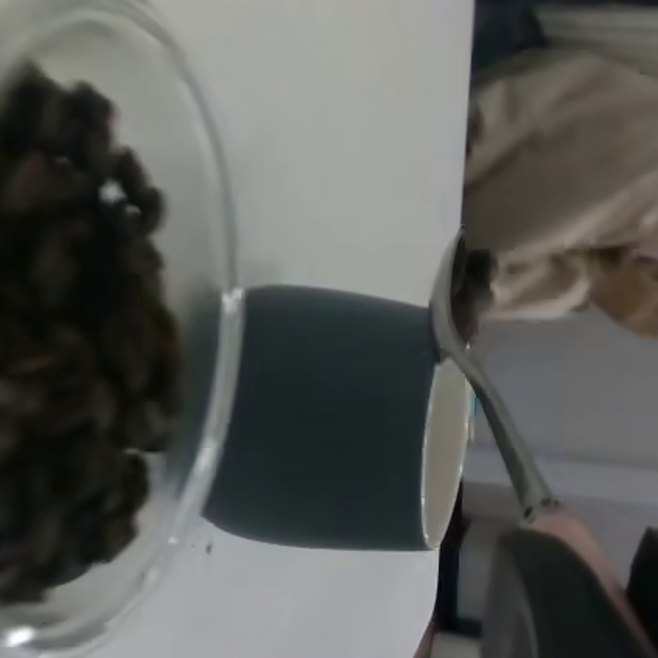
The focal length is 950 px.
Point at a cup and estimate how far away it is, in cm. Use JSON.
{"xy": [349, 434], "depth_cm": 29.2}
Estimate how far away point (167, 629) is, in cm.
34.5
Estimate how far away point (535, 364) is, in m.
1.640
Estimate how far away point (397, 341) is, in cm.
30.1
